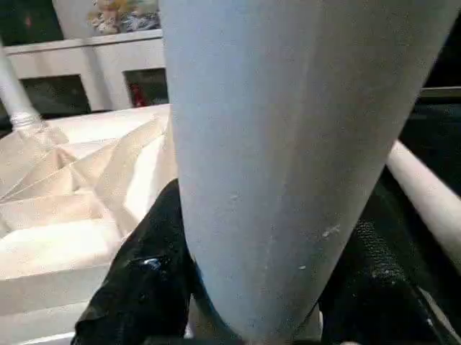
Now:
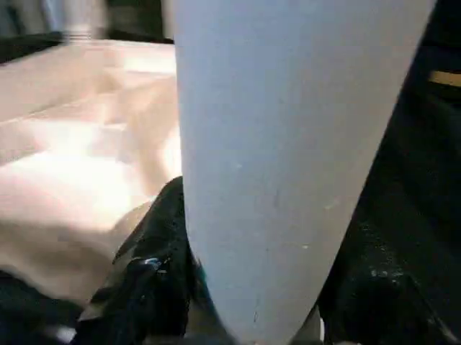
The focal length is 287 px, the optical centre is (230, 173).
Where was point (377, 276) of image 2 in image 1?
on the gripper
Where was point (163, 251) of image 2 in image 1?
on the gripper
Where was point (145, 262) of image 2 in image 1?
on the gripper
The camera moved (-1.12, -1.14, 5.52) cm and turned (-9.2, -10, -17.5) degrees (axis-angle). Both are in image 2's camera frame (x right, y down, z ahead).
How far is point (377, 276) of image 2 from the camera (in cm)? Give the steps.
Match in image 1: it moves with the camera, so can't triangulate
Depth by eye ~ 6.1 cm
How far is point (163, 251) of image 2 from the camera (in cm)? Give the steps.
Match in image 1: it moves with the camera, so can't triangulate
Depth by eye ~ 6.5 cm
